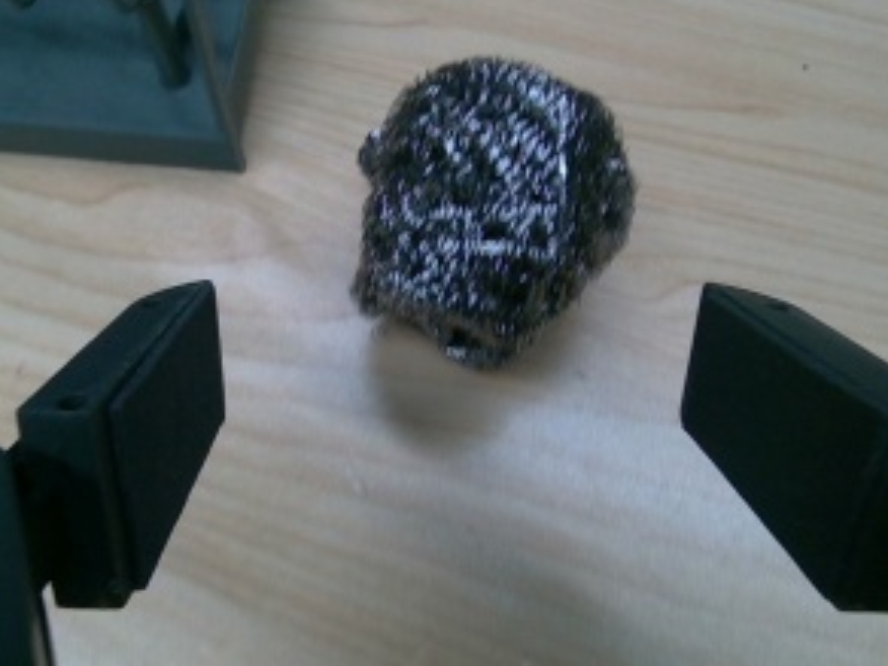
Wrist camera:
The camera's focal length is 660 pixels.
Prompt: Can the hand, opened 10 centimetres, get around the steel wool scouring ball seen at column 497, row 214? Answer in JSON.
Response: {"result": true}

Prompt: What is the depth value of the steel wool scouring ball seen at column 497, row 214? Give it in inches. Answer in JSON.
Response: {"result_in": 4.8}

